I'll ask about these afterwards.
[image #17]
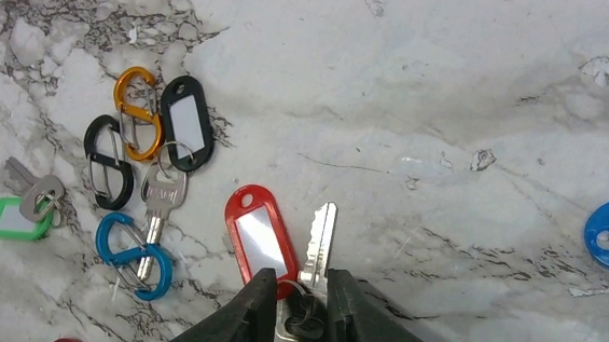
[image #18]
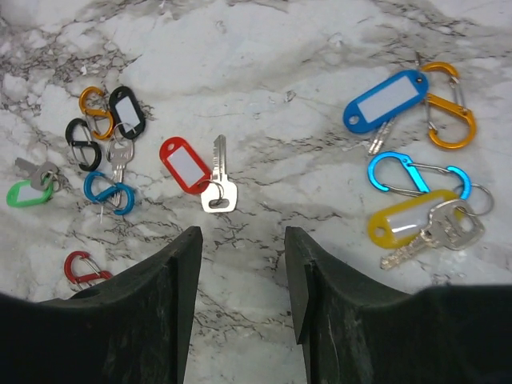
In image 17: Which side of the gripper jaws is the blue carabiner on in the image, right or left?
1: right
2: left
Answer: 2: left
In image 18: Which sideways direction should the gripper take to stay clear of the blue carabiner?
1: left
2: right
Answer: 2: right
